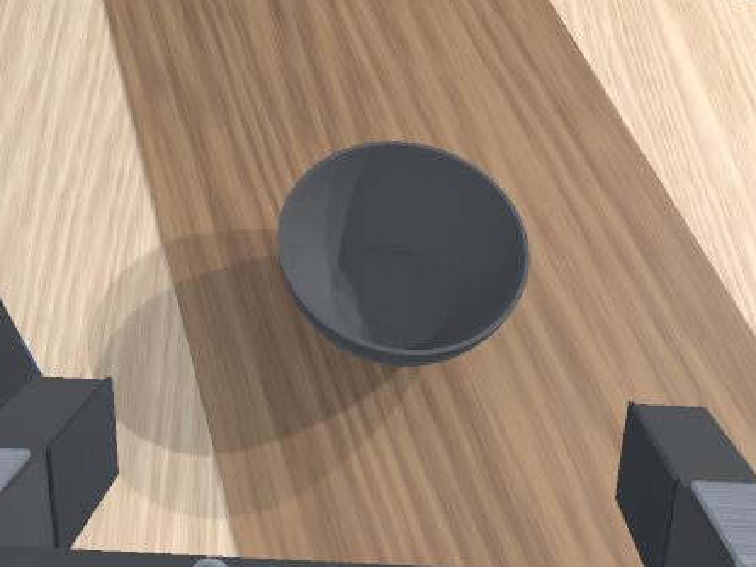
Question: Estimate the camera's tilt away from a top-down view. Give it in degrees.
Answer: 31 degrees

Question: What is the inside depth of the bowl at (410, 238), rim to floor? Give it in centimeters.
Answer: 4.1 cm

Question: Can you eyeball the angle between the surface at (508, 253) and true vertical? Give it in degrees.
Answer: 16 degrees

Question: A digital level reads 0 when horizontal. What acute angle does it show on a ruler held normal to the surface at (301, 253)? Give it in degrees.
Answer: 30 degrees

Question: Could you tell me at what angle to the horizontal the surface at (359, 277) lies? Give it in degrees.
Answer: 0 degrees

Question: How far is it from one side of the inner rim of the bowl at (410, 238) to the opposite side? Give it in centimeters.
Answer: 9.1 cm

